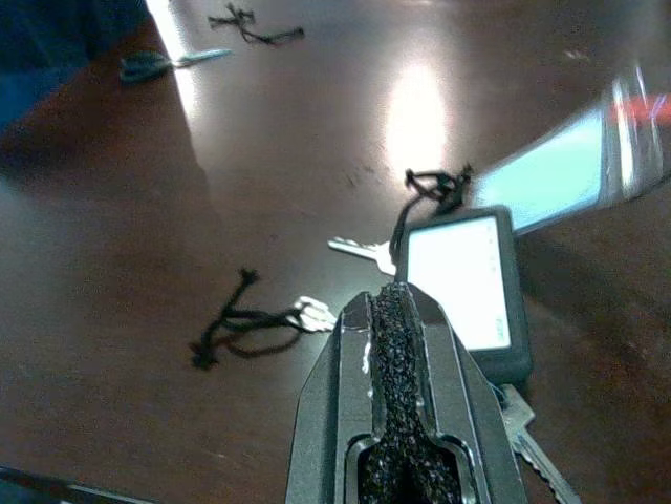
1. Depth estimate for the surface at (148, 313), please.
Approx. 24.8cm
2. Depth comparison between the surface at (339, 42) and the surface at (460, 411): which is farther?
The surface at (339, 42)
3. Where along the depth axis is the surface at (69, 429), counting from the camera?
Approx. 20.5cm
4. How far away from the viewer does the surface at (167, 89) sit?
Approx. 45.7cm
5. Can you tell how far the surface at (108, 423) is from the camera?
Approx. 20.5cm
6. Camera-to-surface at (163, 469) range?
Approx. 18.7cm
